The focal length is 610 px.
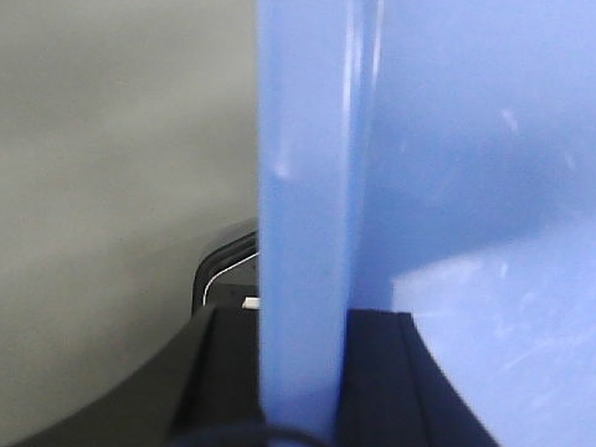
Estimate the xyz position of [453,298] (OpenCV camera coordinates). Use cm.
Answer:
(3.4, 1.6, 13.5)

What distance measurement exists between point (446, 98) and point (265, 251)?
0.194 ft

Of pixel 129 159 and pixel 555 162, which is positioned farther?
pixel 129 159

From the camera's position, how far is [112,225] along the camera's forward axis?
0.960 metres

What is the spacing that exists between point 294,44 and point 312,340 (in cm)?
3.9

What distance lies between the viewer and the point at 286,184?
7.9cm

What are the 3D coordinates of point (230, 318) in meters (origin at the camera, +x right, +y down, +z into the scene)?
(-0.012, 0.016, 0.106)

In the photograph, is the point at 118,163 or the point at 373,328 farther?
the point at 118,163

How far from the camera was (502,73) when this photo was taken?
0.121 metres

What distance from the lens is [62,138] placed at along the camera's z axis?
0.918 m

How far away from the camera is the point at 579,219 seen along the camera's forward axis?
13.1cm

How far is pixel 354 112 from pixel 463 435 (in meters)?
0.043

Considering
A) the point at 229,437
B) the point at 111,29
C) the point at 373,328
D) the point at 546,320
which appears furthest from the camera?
the point at 111,29

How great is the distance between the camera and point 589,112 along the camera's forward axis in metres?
0.124

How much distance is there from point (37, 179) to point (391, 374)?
0.937 metres

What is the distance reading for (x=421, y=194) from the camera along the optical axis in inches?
5.04

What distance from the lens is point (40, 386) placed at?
97.1cm
